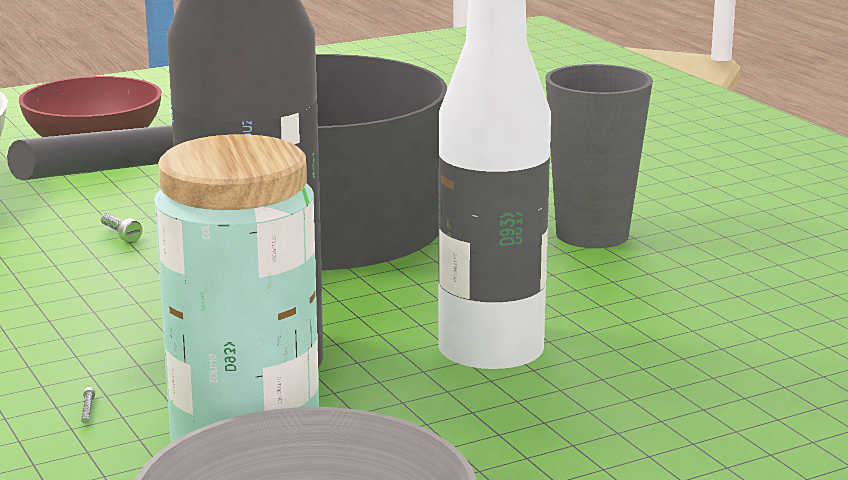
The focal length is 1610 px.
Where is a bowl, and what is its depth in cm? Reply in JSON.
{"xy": [90, 102], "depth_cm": 128.6}
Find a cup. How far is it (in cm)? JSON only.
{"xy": [596, 150], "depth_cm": 101.8}
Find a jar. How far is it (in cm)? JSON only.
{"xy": [236, 279], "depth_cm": 73.7}
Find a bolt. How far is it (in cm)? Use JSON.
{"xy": [124, 227], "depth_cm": 105.1}
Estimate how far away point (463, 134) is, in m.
0.842
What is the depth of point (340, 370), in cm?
88.4
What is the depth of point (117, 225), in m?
1.063
